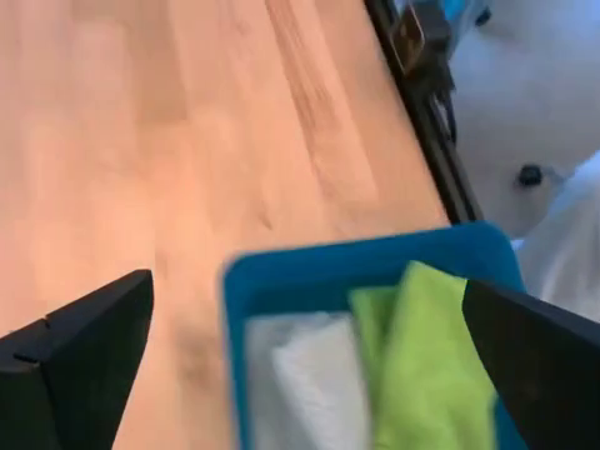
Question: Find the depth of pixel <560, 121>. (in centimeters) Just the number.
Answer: 108.9

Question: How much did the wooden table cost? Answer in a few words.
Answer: Can't tell from the photo

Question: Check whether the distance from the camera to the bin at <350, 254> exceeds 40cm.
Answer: no

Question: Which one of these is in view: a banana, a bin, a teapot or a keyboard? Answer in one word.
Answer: Bin

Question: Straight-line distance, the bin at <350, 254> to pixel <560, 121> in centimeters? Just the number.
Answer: 106.2

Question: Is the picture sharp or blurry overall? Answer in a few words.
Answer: Somewhat blurry

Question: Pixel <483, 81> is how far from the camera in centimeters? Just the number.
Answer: 111.0

